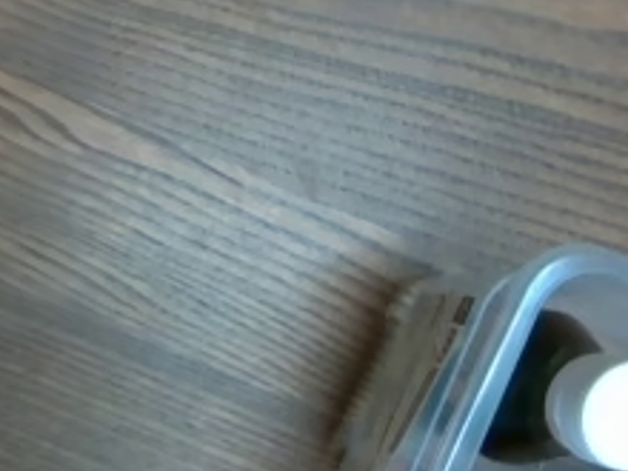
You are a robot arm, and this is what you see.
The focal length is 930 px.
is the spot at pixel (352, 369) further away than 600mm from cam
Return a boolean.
false
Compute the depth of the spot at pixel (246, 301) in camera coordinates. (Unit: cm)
It's 35.0cm away.
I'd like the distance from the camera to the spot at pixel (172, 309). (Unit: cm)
I'd say 34.2cm.
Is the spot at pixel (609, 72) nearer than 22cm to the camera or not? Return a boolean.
false
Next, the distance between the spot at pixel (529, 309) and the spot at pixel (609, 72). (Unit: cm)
About 15.3cm, straight-line.
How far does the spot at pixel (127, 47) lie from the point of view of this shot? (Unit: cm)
33.7cm or so.
